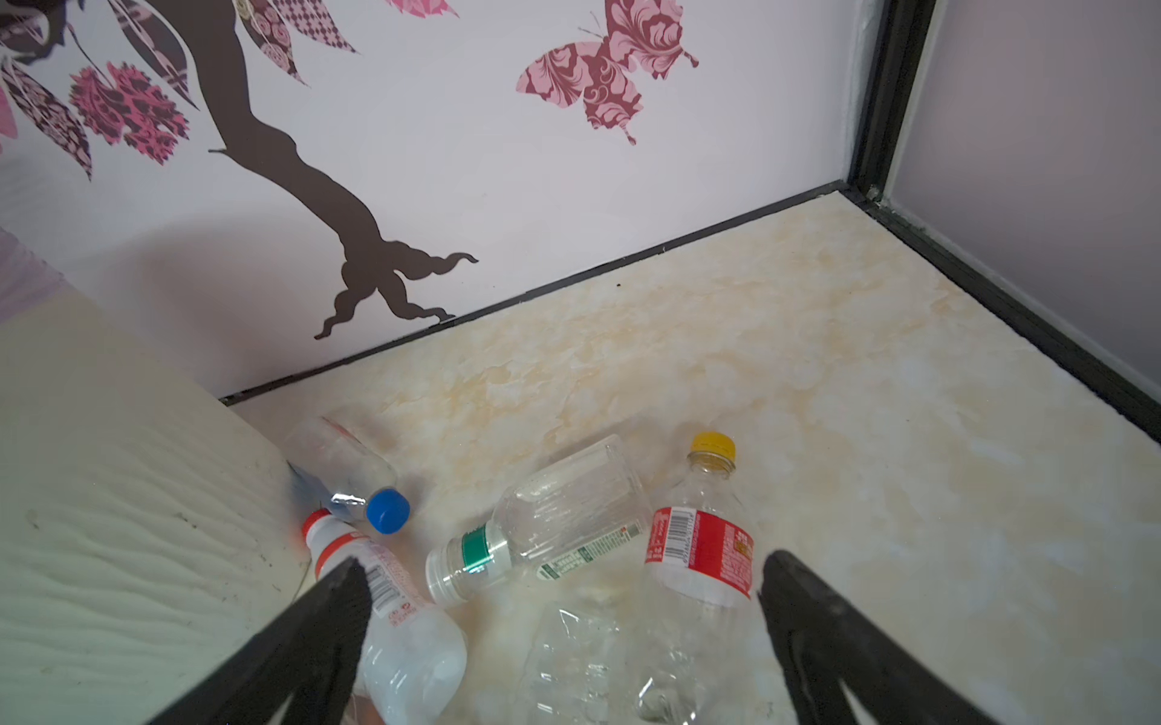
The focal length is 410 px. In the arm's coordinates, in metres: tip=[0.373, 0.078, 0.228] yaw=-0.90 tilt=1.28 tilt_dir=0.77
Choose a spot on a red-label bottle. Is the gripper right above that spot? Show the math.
Red-label bottle: pixel (699, 551)
Spot straight below the gripper: (673, 700)
Gap right in the image ≈ 0.032 m
Gap up in the image ≈ 0.054 m
Image right, in the arm's axes = (cos(yaw), sin(yaw)) = (cos(-0.90), sin(-0.90)) = (0.622, -0.783)
Image up, in the arm's axes = (-sin(yaw), cos(yaw)) = (0.783, 0.622)
Move = gap right × image right + gap up × image up = 0.032 × (0.622, -0.783) + 0.054 × (0.783, 0.622) = (0.062, 0.009) m
New position = tip + move = (0.373, 0.078) + (0.062, 0.009) = (0.435, 0.087) m
Distance to move = √(0.062² + 0.009²) = 0.063 m
Lined up (within 0.02 m)? 0.063 ≥ 0.02, so no
